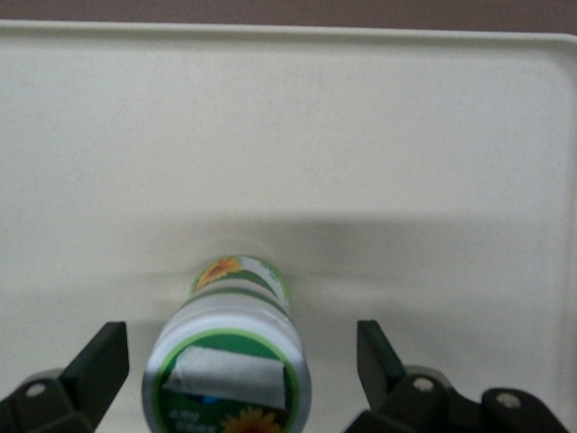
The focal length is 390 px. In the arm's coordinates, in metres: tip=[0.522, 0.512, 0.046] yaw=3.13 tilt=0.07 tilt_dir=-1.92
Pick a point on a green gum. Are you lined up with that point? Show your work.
Green gum: at (230, 367)
Where the gripper would land: (244, 324)
Error right in the image ≈ -0.003 m
Error up in the image ≈ 0.002 m
Image right, in the arm's axes = (cos(yaw), sin(yaw)) = (cos(3.13), sin(3.13)) = (-1.000, 0.012)
Image up, in the arm's axes = (-sin(yaw), cos(yaw)) = (-0.012, -1.000)
Move = error right · image right + error up · image up = -0.003 · (-1.000, 0.012) + 0.002 · (-0.012, -1.000) = (0.003, -0.002) m
Target = tip + move = (0.522, 0.512) + (0.003, -0.002) = (0.525, 0.510) m
Length of the move = √(0.003² + (-0.002)²) = 0.004 m
Lined up (within 0.02 m)? 0.004 < 0.02, so yes
